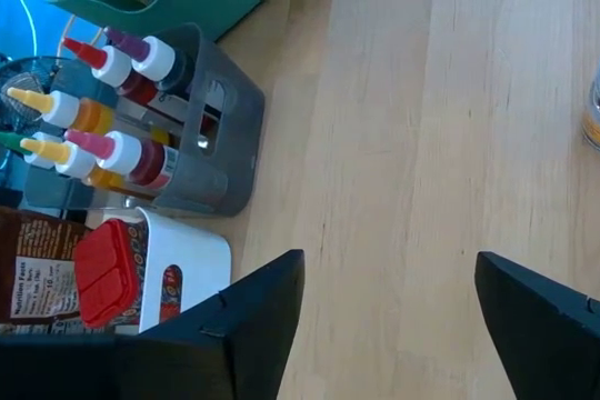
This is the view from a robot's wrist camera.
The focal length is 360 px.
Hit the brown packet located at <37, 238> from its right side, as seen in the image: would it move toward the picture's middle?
no
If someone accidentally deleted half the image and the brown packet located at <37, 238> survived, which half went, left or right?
right
